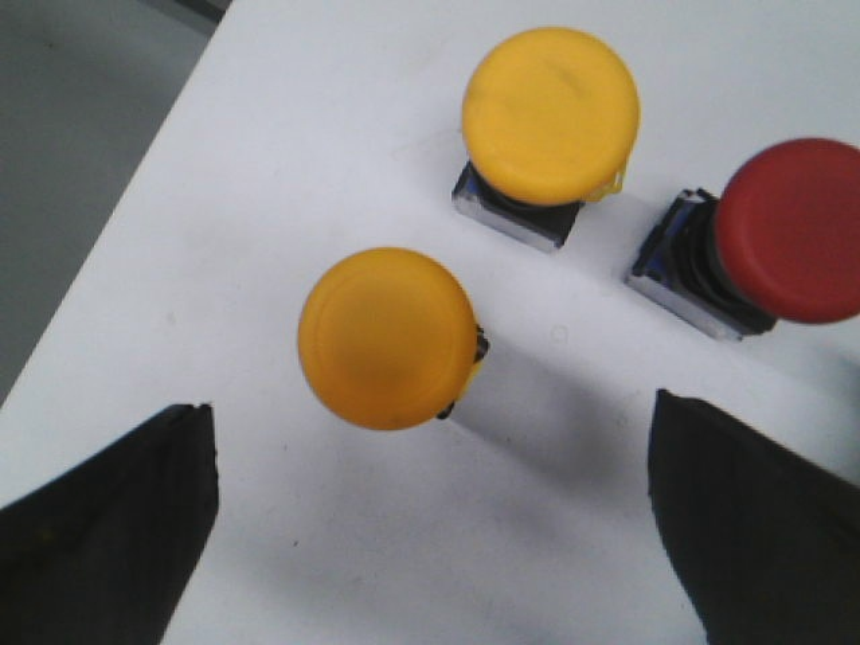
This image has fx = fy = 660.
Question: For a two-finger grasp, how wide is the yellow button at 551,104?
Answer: 1.5 in wide.

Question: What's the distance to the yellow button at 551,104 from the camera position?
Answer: Roughly 5.6 in.

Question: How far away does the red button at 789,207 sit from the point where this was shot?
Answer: Maybe 5.4 in.

